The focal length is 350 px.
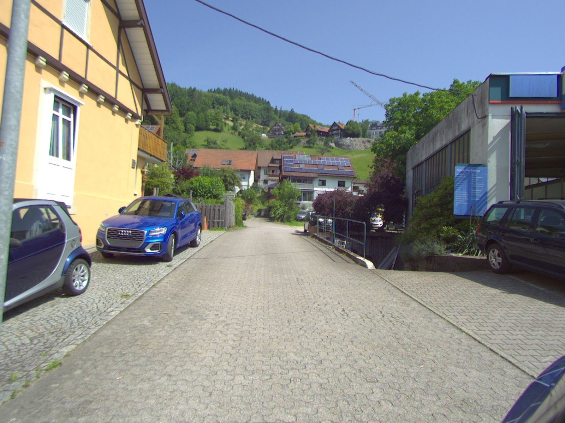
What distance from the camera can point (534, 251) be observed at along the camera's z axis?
6.67 metres

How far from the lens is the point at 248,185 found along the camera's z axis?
75.1 metres

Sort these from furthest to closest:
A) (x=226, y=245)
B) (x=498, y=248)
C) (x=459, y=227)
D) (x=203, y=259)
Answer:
1. (x=226, y=245)
2. (x=459, y=227)
3. (x=203, y=259)
4. (x=498, y=248)

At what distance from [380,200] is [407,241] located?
24.7ft

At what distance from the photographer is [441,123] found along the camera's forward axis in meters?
15.0

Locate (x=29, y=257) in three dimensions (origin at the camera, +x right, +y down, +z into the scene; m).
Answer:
(-3.38, 0.60, 4.52)

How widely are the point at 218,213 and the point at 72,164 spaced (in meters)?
10.4

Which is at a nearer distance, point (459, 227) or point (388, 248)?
point (459, 227)

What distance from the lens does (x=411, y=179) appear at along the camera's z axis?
19674 mm

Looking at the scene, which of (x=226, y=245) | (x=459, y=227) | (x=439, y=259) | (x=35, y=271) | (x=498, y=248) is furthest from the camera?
(x=226, y=245)

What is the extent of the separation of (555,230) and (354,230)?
14191mm

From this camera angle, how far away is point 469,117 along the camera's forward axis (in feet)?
40.4

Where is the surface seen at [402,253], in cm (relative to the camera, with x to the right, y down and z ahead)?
(402, 138, 1205)

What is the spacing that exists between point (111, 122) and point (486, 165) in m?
11.5

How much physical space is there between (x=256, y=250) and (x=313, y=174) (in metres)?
59.9

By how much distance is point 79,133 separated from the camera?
30.7ft

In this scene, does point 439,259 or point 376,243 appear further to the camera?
point 376,243

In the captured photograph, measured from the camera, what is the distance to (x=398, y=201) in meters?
19.2

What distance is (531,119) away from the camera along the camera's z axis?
12189 mm

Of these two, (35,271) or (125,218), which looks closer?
(35,271)

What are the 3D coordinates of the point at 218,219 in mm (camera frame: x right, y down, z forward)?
(-3536, 411, 19045)

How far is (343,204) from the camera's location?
20.0m

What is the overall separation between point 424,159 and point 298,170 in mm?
53747
